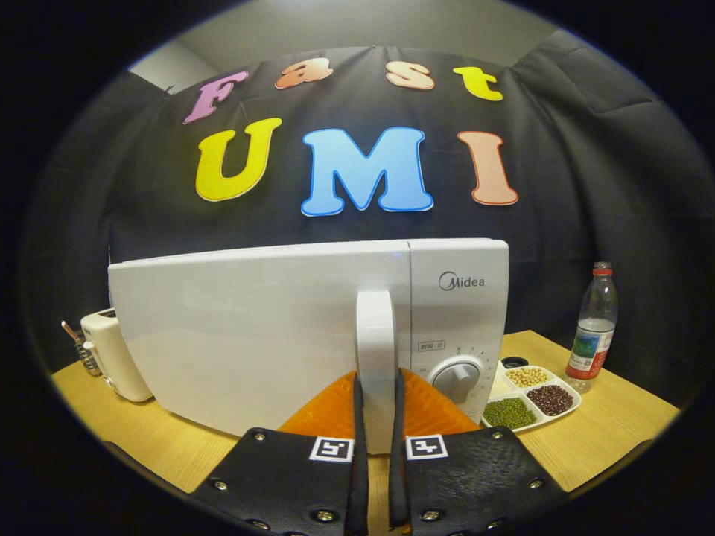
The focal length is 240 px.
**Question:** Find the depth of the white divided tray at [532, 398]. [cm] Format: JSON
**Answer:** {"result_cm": 21}

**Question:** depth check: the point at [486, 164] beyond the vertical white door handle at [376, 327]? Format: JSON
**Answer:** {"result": true}

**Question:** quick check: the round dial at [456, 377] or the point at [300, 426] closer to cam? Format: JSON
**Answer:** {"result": "point at [300, 426]"}

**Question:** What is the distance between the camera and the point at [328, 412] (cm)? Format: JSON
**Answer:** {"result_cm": 9}

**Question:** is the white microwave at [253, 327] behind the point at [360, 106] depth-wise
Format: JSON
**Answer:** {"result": false}

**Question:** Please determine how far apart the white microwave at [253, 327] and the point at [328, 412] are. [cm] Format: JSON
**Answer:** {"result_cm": 8}

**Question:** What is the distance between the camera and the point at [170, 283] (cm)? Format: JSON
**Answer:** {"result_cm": 15}

